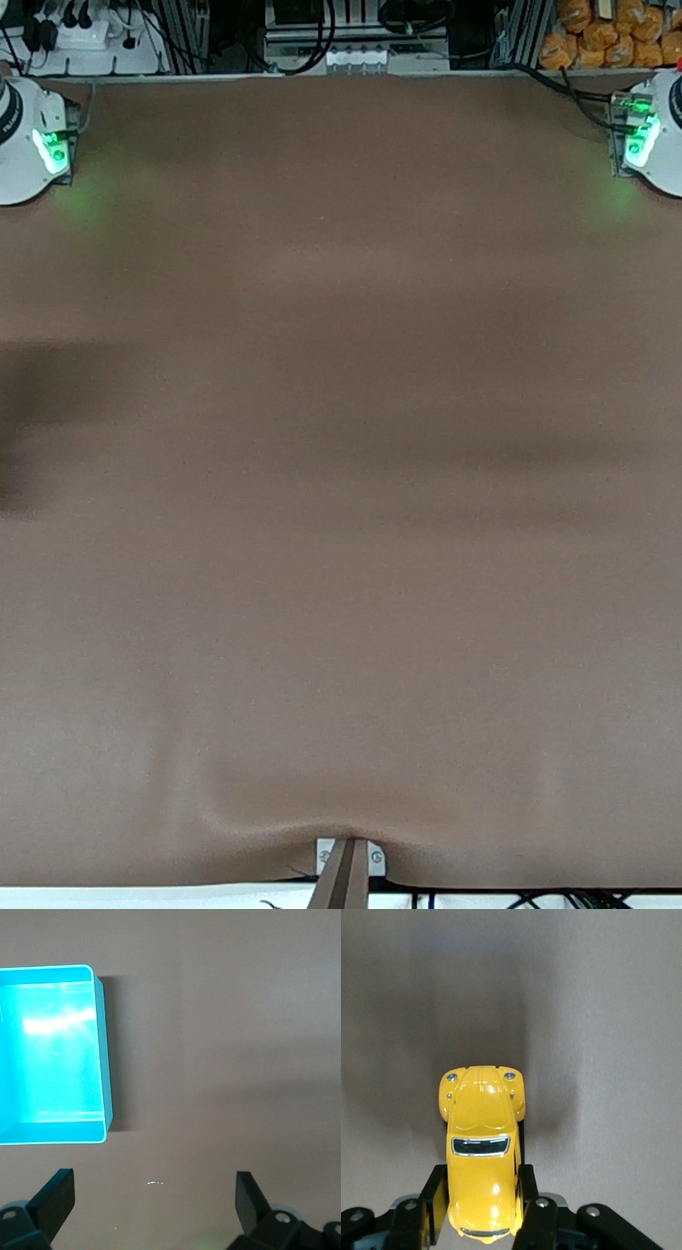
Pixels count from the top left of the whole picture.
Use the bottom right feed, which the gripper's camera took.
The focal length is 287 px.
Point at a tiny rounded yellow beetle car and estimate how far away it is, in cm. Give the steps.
Position in the image: (481, 1147)
Edge pixels: (446, 1157), (520, 1152)
Apparent span = sqrt((520 - 446)**2 + (1157 - 1152)**2) = 74 px
Physical span ~ 3.7 cm
Depth = focal length * physical span / apparent span = 287 * 3.7 / 74 = 14.4 cm
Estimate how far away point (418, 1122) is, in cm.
17.2
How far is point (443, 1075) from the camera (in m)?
0.167
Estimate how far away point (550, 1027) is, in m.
0.160
